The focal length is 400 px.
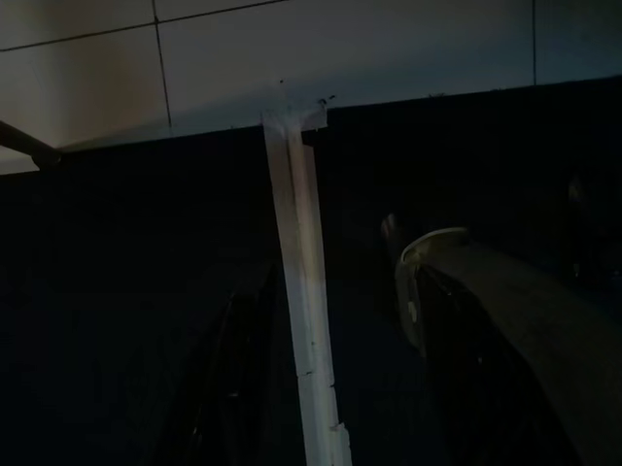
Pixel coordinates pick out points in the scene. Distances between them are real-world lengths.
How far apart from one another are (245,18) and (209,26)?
61mm

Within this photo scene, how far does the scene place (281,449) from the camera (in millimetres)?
731

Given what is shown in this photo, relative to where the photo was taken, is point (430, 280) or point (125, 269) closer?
point (430, 280)

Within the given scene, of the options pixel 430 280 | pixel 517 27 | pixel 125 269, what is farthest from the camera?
pixel 125 269

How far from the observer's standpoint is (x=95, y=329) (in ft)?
2.38

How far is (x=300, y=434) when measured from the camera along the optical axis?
71.8 centimetres

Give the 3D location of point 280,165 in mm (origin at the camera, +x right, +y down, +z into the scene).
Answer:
(-54, -108, 644)

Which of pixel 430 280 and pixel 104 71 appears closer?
pixel 430 280

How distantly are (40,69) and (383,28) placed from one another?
58.3 cm

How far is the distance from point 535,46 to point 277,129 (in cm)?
40.6

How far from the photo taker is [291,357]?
691 mm

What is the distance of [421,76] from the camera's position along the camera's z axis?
1.976 feet

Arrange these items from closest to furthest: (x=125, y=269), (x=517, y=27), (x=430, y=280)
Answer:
(x=430, y=280) < (x=517, y=27) < (x=125, y=269)

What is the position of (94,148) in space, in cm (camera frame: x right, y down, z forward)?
(-37.8, -14.5, 68.1)

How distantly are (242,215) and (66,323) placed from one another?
1.306 ft

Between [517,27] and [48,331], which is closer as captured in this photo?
[517,27]

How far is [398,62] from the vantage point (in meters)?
0.60

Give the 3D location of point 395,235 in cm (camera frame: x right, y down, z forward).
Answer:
(12.8, 0.5, 62.7)

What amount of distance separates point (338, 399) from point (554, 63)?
2.087 ft

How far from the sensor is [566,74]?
1.900 ft

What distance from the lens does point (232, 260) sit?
0.67m

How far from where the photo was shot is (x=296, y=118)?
633 millimetres

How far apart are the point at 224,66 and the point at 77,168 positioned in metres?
0.31
